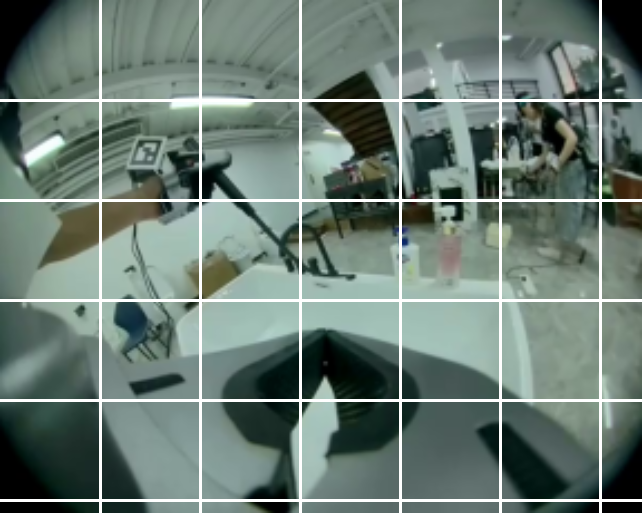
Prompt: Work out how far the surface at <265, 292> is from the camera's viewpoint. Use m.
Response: I'd say 1.15m.

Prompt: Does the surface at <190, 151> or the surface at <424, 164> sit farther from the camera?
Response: The surface at <424, 164> is the farther one.

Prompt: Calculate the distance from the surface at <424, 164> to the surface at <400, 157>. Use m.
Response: ~0.38m

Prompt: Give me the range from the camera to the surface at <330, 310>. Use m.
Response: That's 0.78m.

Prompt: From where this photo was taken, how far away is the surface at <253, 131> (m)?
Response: I'd estimate 2.55m.

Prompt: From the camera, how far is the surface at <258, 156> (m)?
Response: Its depth is about 3.15m.

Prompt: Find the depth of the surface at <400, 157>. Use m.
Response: I'd say 2.12m.

